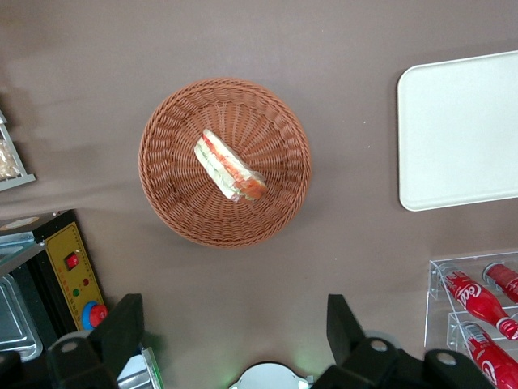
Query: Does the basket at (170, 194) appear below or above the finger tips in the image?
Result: Above
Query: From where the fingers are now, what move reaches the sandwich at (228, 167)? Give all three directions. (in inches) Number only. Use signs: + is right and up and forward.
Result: (-1.4, 1.8, 13.2)
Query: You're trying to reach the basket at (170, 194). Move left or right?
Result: left
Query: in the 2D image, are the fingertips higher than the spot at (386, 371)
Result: Yes
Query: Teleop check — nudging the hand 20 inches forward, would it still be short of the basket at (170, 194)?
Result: No
